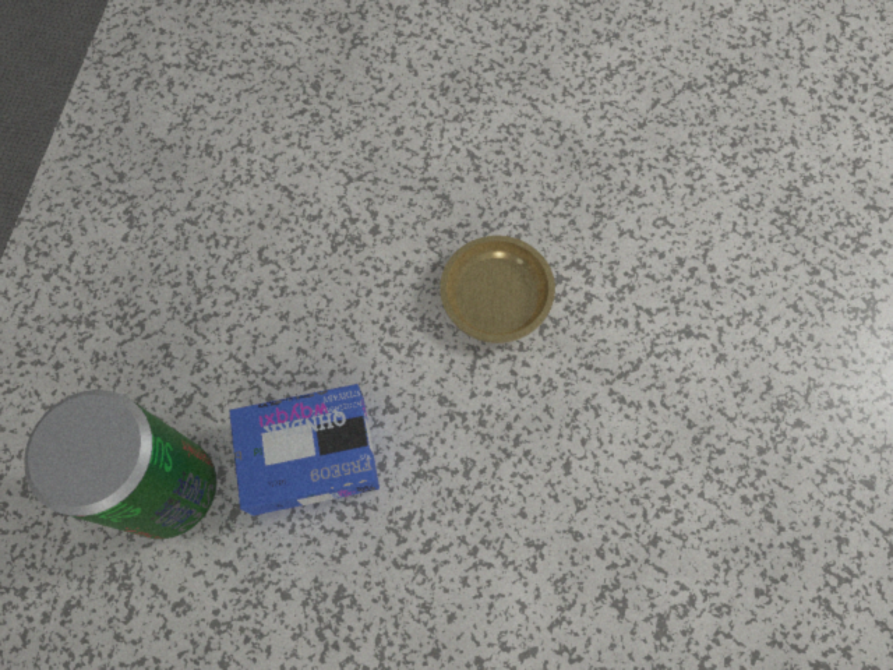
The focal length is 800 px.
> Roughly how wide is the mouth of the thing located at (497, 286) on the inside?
2.8 in
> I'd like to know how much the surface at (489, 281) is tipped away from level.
0 deg
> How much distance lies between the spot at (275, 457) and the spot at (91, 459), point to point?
4.6 in
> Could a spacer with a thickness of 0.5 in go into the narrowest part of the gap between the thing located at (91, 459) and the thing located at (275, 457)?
yes
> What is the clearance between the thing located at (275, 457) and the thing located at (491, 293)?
3.1 in
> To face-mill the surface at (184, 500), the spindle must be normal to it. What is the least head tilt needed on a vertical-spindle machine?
90 deg
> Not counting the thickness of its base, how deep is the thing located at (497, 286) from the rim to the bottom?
0.6 in
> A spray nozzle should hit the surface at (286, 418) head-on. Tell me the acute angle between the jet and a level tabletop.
90 deg
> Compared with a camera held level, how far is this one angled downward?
70 deg
